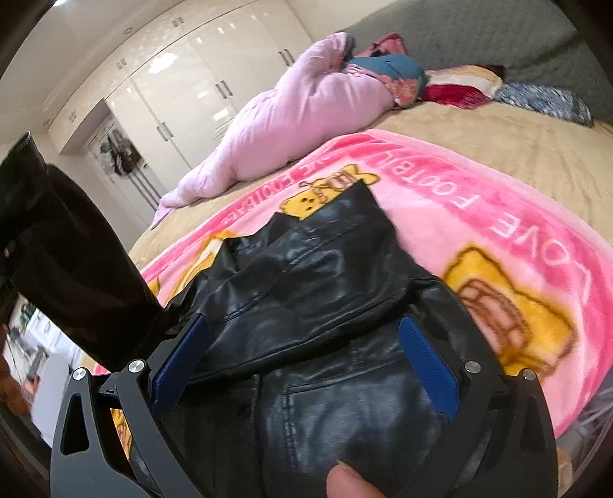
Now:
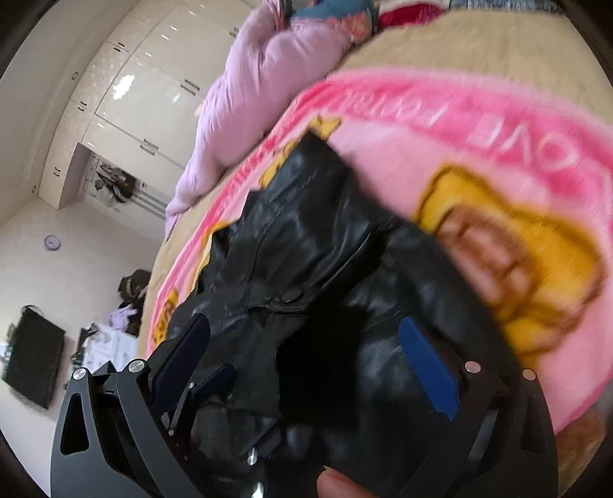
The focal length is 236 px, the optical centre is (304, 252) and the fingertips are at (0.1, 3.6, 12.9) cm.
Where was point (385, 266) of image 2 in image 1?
[413, 312]
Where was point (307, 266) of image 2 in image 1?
[339, 300]
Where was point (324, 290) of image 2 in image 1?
[352, 323]
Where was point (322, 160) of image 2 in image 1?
[370, 211]
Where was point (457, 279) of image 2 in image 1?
[476, 330]
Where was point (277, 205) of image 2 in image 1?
[319, 238]
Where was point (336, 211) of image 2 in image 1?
[376, 259]
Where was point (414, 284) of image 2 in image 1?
[445, 330]
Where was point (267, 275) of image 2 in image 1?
[288, 298]
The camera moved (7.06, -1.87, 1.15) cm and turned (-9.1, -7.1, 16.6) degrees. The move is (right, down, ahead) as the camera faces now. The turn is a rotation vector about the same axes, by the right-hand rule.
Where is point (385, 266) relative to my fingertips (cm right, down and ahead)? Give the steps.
In image 1: (413, 312)
Lens distortion: too large to triangulate
Depth by eye ≈ 16.8 cm
Right of the camera ≈ 6.0 cm
Down from the camera ≈ 1.1 cm
From the fingertips = (right, down, depth) - fingertips = (6.0, 1.1, 16.8) - (0.1, 3.6, 12.9) = (5.9, -2.5, 3.9) cm
Between the fingers? no
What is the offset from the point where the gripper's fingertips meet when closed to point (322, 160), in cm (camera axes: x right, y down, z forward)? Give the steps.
In image 1: (370, 211)
Lens distortion: small
Corrected for the turn = (370, 211) rotated by (9.1, 7.1, -16.6) degrees = (385, 145)
Shift in x = 385 - 322 = 63 px
Pixels from centre = 385 - 304 = 81 px
Depth = (focal length · move right - pixels from centre · move ahead) / shift = (236 · 7.06 - 81 · 1.15) / 63 = (1666.16 - 93.15) / 63 = 1573.01 / 63 = 25.0 cm
Right of the camera ≈ 2.0 cm
Down from the camera ≈ -10.3 cm
From the fingertips = (right, down, depth) - fingertips = (2.0, -10.3, 25.0) - (0.1, 3.6, 12.9) = (1.9, -13.9, 12.1) cm
Between the fingers? no
